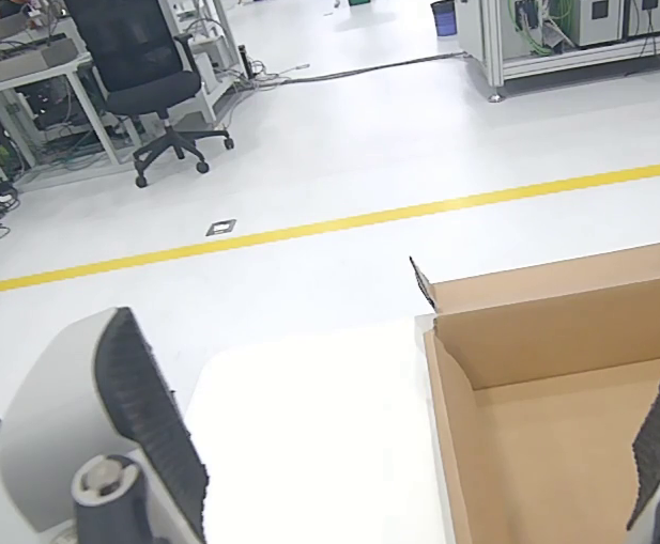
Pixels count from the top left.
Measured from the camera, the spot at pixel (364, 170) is 2.54 meters away.
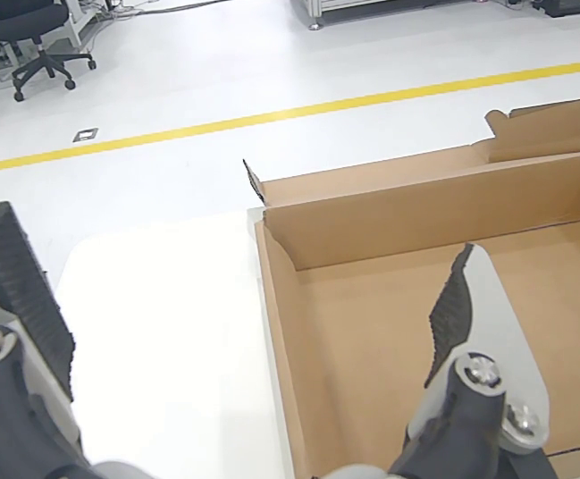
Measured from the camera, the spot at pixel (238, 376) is 0.35 meters away.
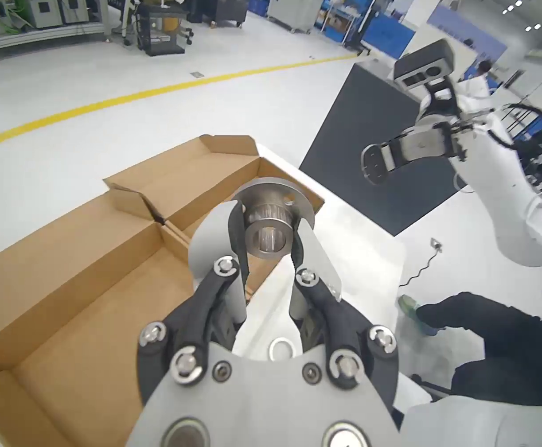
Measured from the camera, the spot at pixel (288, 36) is 4.44 meters away.
